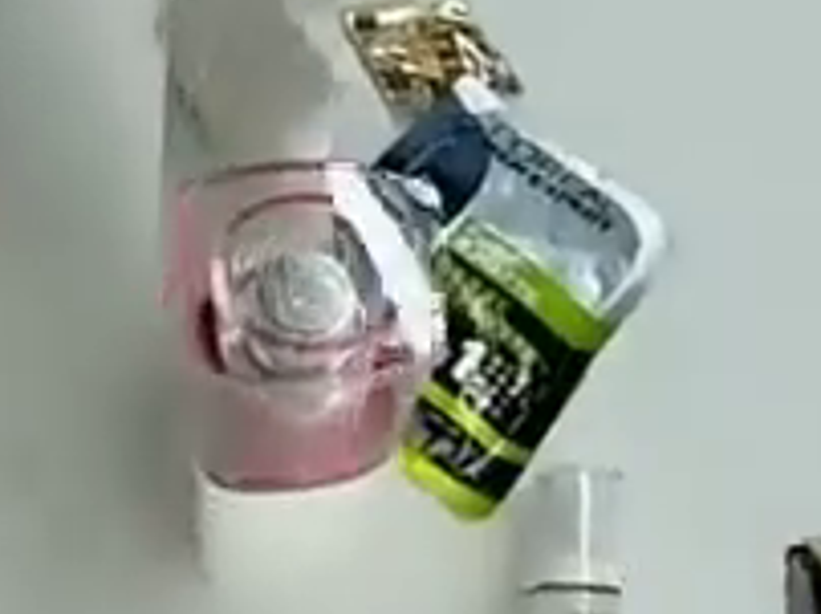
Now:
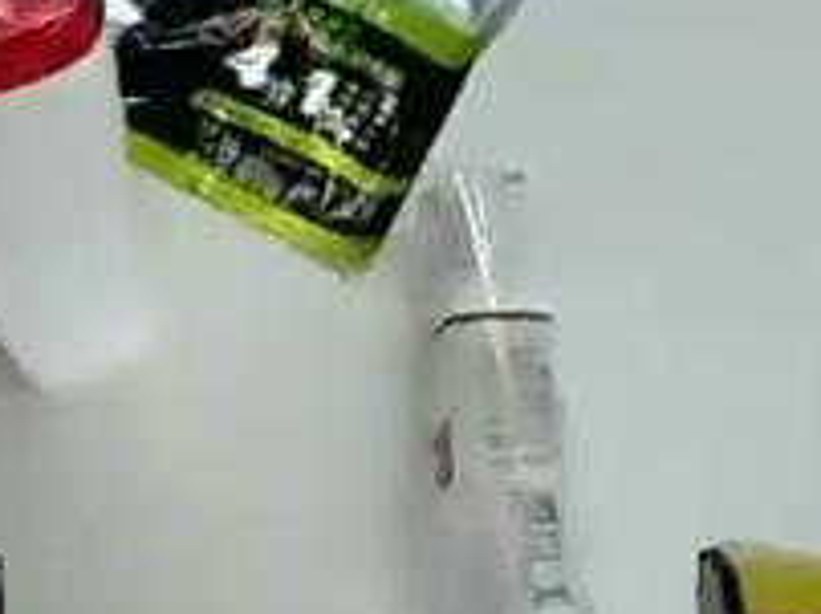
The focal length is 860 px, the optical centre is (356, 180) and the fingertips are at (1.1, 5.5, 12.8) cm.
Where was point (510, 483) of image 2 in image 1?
out of view
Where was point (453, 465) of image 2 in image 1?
out of view
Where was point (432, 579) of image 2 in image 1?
out of view
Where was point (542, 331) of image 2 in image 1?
[615, 602]
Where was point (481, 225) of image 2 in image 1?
[584, 514]
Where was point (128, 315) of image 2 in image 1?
[292, 530]
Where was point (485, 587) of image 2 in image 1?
out of view
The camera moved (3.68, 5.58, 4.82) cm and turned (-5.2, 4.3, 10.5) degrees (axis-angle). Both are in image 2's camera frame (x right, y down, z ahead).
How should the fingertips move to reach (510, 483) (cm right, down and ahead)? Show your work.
Match in image 1: out of view, so can't triangulate
Depth by eye ≈ 17.1 cm
Right of the camera ≈ 3.2 cm
Down from the camera ≈ 6.4 cm
Offset = (right, down, depth) - fingertips = (3.2, 6.4, 17.1) - (1.1, 5.5, 12.8) = (2.1, 0.9, 4.3) cm
Would closing now pinch that exact spot? no
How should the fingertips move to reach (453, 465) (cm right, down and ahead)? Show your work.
Match in image 1: out of view, so can't triangulate
Depth by eye ≈ 18.2 cm
Right of the camera ≈ 2.1 cm
Down from the camera ≈ 6.3 cm
Offset = (right, down, depth) - fingertips = (2.1, 6.3, 18.2) - (1.1, 5.5, 12.8) = (1.0, 0.8, 5.4) cm
Would closing now pinch that exact spot? no
